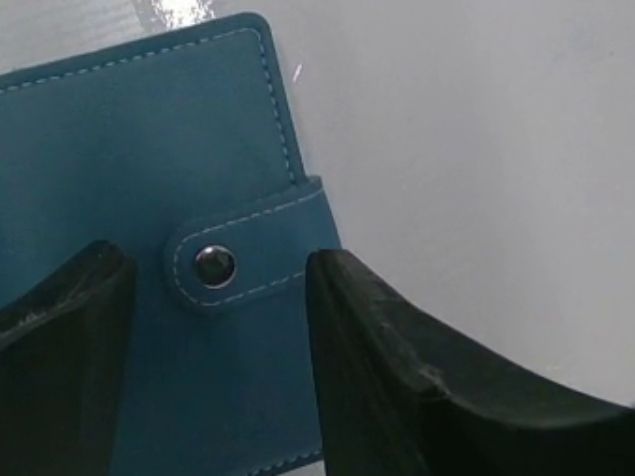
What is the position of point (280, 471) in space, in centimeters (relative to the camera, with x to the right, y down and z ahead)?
(-0.9, 5.4, 17.6)

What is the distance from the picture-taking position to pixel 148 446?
0.17m

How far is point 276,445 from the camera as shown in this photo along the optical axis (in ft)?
0.57

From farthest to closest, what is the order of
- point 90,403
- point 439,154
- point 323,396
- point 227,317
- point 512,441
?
point 439,154 > point 227,317 > point 323,396 > point 90,403 > point 512,441

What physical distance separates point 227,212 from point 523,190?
0.08 meters

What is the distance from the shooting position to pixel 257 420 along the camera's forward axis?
0.17 metres

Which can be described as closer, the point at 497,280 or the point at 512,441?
the point at 512,441

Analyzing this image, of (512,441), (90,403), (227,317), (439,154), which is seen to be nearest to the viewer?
(512,441)

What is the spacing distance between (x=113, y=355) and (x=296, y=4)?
0.319 ft

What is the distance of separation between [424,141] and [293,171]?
4.3 centimetres

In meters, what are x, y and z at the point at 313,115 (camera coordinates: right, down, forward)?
(-0.001, -0.031, 0.184)

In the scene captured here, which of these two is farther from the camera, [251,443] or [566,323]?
[566,323]

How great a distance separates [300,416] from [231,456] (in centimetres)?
1.8

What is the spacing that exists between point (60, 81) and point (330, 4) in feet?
0.23

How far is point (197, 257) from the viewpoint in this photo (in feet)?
0.52

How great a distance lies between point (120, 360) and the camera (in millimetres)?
143

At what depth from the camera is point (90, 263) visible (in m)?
0.13

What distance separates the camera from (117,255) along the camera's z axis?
0.450 feet

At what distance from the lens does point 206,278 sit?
6.33 inches

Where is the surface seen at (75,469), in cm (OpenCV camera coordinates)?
(-3.4, 3.2, 10.2)

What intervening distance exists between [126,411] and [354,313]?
8.0 cm

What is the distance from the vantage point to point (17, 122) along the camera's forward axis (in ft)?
0.49

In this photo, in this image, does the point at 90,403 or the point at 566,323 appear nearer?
the point at 90,403
